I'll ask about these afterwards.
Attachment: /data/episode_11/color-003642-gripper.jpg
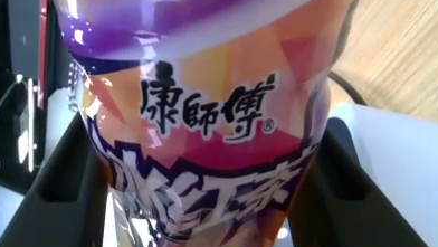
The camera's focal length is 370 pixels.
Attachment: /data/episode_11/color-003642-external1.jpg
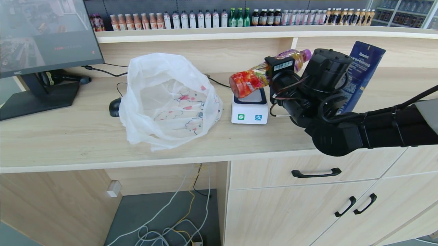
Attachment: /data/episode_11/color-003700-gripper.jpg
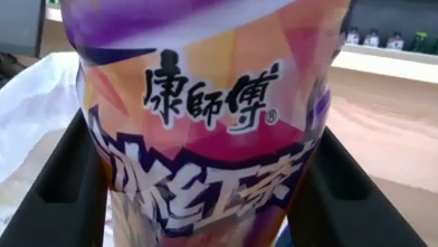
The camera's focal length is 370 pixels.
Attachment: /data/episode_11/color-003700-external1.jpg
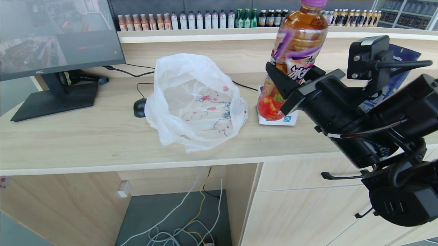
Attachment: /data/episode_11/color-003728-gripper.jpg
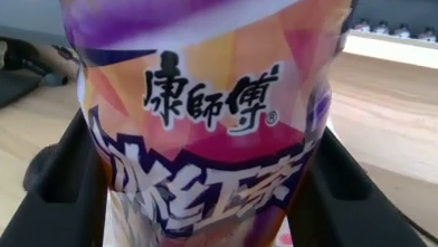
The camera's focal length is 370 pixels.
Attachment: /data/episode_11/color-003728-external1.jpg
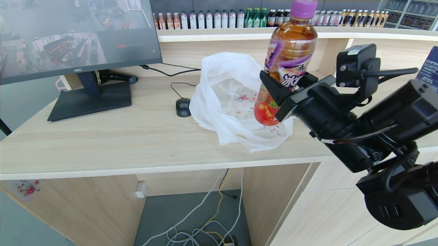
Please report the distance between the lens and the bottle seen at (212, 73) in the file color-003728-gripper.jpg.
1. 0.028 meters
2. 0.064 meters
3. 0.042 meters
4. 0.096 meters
2.
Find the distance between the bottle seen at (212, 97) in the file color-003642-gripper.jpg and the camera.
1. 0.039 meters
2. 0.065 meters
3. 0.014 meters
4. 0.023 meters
2.
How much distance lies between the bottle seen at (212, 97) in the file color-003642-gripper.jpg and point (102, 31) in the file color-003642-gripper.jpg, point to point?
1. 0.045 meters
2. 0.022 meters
2.
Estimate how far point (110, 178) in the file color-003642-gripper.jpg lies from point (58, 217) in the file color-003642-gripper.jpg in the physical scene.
0.017 meters
